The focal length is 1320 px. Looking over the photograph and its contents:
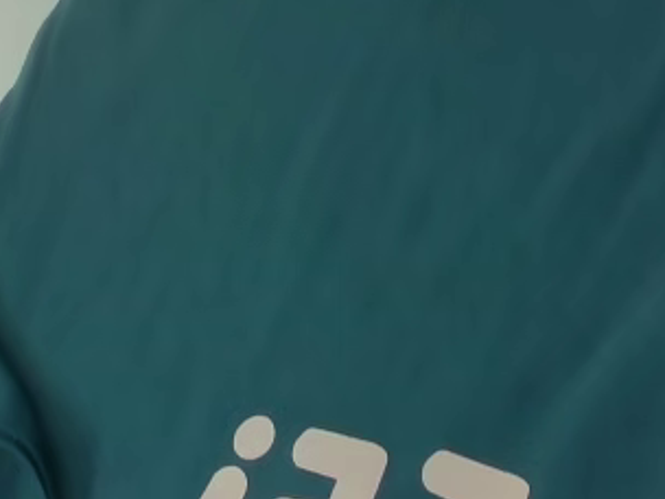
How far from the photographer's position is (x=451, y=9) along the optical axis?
41.9 centimetres

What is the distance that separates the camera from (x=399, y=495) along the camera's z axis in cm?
34.1

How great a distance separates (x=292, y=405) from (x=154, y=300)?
0.229 feet

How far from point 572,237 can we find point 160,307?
13.2 cm

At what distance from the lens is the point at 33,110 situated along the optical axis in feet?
1.602

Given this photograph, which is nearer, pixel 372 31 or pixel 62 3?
pixel 372 31

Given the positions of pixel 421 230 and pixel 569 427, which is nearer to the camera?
pixel 569 427

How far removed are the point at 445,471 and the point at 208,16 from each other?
0.684ft

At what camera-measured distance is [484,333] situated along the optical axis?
1.160 feet

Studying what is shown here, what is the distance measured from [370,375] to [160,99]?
15.1 centimetres

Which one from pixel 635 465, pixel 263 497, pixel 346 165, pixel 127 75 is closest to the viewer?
pixel 635 465

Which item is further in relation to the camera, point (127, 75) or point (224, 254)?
point (127, 75)

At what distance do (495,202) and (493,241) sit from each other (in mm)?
13

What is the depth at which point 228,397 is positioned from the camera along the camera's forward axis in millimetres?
383

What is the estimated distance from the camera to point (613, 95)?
14.66 inches

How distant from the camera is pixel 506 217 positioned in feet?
1.209

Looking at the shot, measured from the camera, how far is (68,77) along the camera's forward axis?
49.0 cm

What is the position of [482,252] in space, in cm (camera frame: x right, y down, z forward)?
(4.1, 0.1, 36.7)

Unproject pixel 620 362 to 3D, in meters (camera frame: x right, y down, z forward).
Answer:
(0.070, 0.027, 0.331)

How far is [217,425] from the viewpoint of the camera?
1.245ft

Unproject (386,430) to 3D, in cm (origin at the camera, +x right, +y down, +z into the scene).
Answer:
(1.4, 4.8, 35.3)

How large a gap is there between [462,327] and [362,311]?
0.106ft

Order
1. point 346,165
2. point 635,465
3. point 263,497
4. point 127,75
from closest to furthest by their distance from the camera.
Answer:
point 635,465 < point 263,497 < point 346,165 < point 127,75
